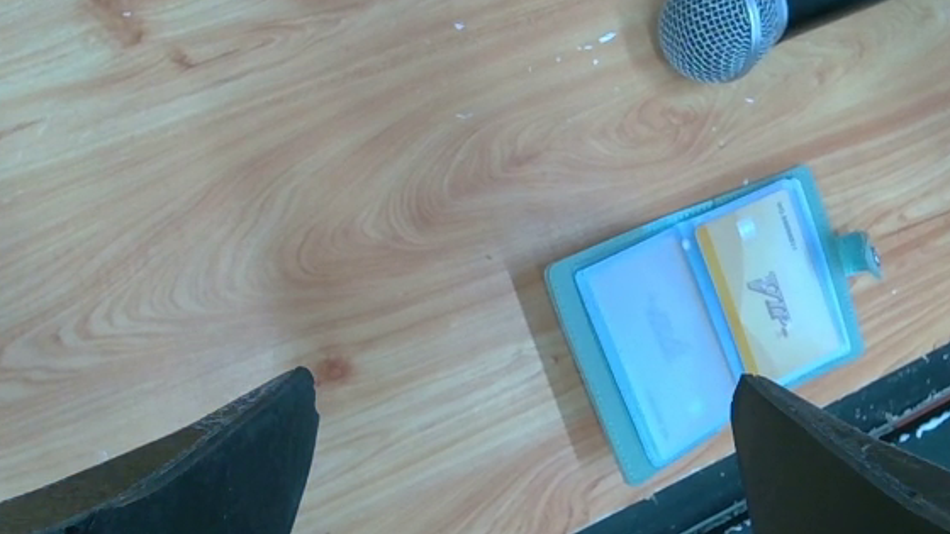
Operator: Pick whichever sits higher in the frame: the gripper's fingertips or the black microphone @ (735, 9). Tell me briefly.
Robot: The black microphone @ (735, 9) is higher in the frame.
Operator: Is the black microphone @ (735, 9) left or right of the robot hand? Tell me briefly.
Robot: The black microphone @ (735, 9) is positioned to the gripper's right.
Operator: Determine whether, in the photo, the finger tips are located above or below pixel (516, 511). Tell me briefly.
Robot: In the photo, the finger tips are above pixel (516, 511).
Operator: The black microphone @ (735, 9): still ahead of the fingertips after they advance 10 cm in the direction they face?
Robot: Yes
